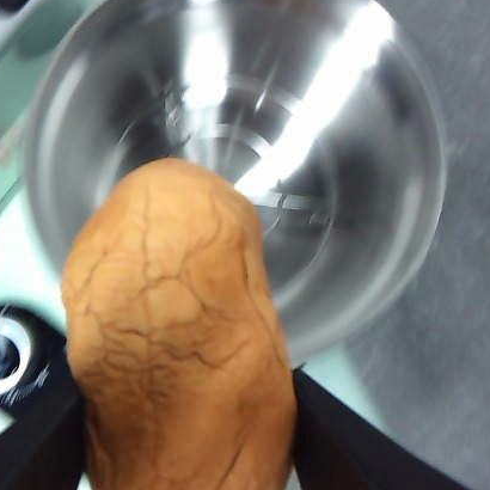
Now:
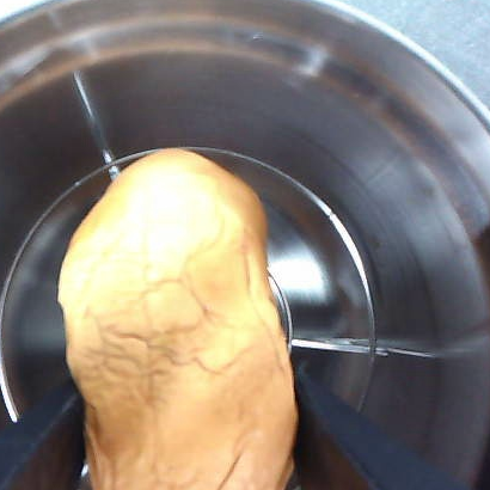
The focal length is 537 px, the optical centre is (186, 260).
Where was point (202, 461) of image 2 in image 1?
moved
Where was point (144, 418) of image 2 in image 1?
moved
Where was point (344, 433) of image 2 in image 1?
on the gripper
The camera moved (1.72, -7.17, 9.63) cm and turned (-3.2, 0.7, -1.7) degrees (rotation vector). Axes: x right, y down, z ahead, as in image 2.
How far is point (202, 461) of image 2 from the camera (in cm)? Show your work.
Match in image 1: it moved, so can't triangulate
Depth ≈ 10.1 cm
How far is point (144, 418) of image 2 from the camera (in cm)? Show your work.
Match in image 1: it moved, so can't triangulate
Depth ≈ 10.1 cm
